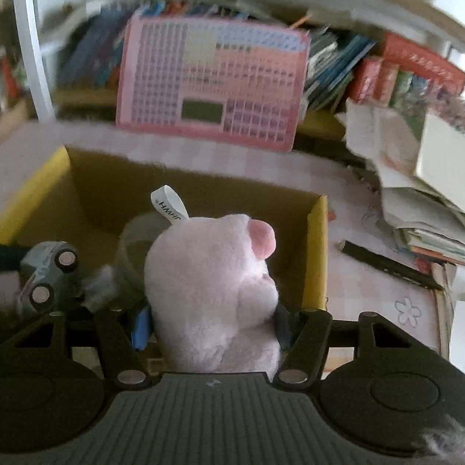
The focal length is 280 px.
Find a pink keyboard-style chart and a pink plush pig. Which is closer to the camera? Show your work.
Pink keyboard-style chart: at (219, 80), depth ≈ 39.3 cm
Pink plush pig: at (211, 292), depth ≈ 10.5 cm
Comparison: 10.5 < 39.3
Closer: pink plush pig
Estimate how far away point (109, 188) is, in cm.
24.5
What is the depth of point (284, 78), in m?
0.37
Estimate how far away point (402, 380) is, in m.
0.05
